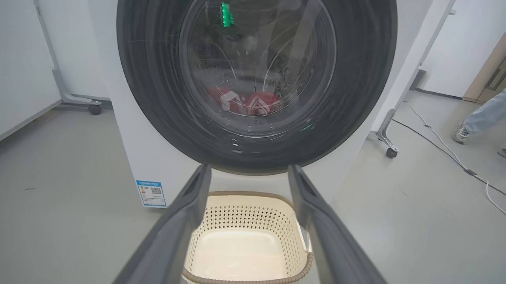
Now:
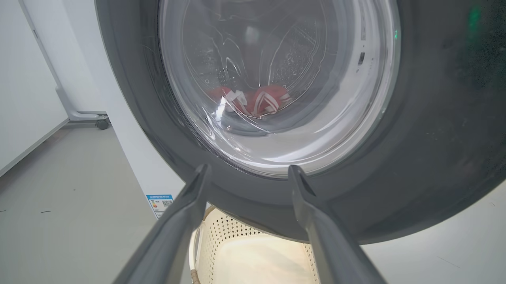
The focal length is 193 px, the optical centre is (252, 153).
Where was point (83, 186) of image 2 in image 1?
[71, 168]
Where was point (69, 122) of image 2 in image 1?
[61, 104]
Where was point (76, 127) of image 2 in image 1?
[68, 110]
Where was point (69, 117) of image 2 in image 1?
[62, 99]
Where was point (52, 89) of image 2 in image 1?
[48, 69]
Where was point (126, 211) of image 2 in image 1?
[113, 196]
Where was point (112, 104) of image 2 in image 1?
[116, 91]
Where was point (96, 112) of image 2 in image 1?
[91, 97]
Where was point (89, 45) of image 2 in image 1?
[104, 35]
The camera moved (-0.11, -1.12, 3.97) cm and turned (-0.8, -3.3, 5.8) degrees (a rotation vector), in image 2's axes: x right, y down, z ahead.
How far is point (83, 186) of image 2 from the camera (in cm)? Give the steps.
Match in image 1: (71, 168)
Lens distortion: too large to triangulate
Depth by eye ≈ 69.5 cm
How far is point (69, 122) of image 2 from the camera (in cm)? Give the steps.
Match in image 1: (61, 104)
Lens distortion: too large to triangulate
Depth by eye ≈ 99.2 cm
